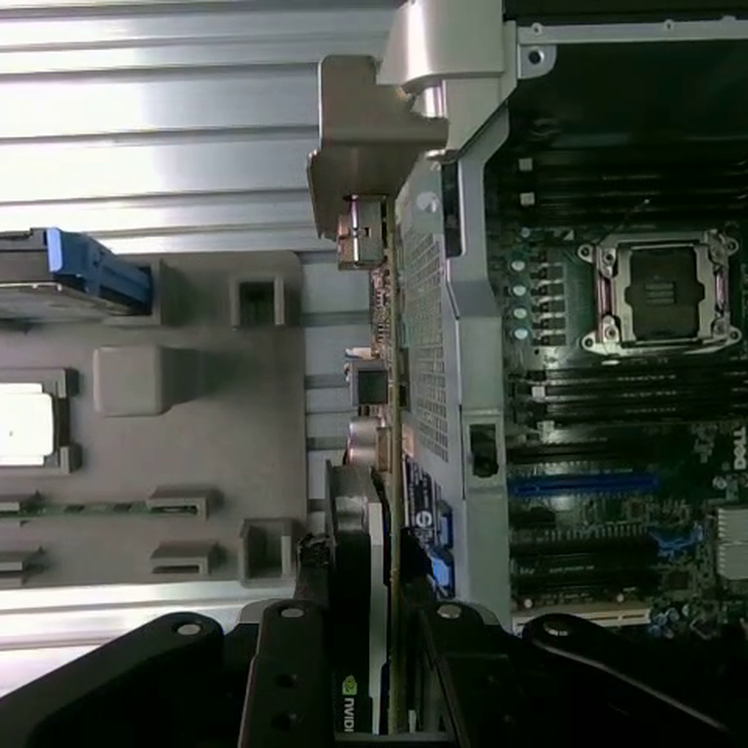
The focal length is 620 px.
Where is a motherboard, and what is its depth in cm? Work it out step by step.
Location: (661, 276)
Edges: (659, 148), (659, 636)
Size in pixels = 636 − 148 = 488 px
Physical size ≈ 30.3 cm
Depth = focal length × physical size ÷ size in pixels = 620 × 30.3 ÷ 488 = 38.5 cm
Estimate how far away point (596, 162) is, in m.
0.373
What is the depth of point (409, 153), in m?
0.122
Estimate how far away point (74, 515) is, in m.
0.365
